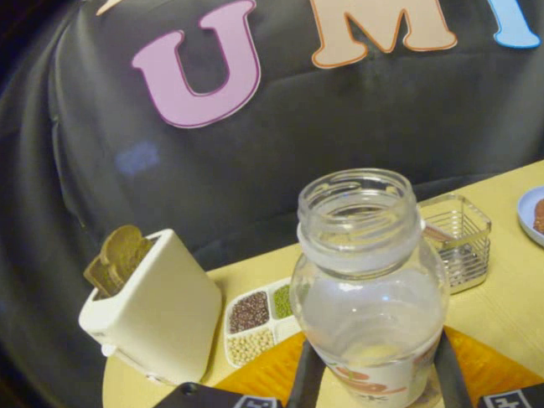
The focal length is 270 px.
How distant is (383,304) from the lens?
79mm

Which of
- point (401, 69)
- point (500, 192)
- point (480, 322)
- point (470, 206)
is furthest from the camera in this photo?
point (401, 69)

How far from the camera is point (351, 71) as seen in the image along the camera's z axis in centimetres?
48.6

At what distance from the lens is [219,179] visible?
0.60 metres

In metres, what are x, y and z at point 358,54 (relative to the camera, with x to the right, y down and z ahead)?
(0.138, -0.355, 0.467)

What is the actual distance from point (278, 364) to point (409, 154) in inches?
23.09

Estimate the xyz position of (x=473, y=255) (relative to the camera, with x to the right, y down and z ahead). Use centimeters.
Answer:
(23.4, 7.1, 25.6)

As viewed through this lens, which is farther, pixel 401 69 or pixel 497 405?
pixel 401 69

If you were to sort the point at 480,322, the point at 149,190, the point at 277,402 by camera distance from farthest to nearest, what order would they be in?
the point at 149,190 > the point at 480,322 > the point at 277,402

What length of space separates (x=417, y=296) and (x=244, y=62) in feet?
1.84

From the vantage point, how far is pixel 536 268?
226 millimetres

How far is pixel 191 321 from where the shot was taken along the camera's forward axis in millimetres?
336

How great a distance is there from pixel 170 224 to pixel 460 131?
0.74 m

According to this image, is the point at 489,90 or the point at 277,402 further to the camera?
the point at 489,90

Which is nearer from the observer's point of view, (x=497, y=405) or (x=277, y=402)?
(x=497, y=405)

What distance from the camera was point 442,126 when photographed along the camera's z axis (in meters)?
0.52

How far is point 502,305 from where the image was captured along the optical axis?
0.21m

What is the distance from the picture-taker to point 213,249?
679 mm

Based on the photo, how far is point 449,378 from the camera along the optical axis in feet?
0.23

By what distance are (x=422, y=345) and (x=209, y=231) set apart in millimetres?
618

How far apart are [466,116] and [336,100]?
31.8 cm

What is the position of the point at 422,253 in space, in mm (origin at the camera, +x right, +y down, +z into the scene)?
(51, 20, 83)

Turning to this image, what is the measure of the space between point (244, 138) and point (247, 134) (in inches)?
0.47
